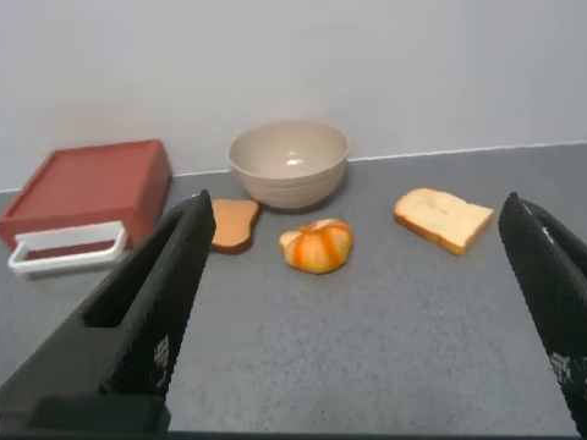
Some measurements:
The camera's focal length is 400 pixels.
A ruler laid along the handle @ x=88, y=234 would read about 0.156 m.
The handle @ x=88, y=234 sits 0.572 m from the camera.
